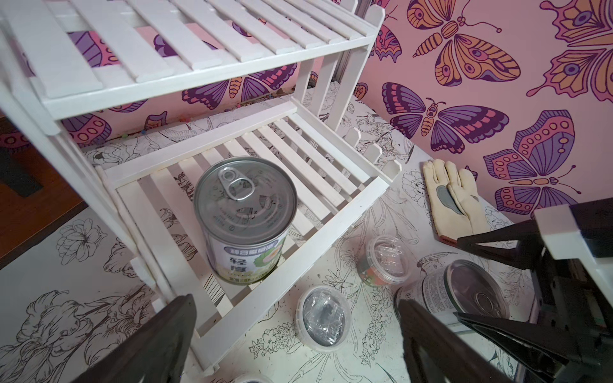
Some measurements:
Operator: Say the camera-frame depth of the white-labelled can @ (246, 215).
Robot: 15.2 centimeters
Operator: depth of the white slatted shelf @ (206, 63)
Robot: 12.7 centimeters
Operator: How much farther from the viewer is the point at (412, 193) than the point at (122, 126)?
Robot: 7.9 centimeters
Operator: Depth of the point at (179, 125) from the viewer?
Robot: 47.1 centimeters
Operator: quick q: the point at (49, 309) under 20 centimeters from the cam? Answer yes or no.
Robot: no
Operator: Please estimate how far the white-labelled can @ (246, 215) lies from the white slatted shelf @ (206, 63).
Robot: 9.2 centimeters
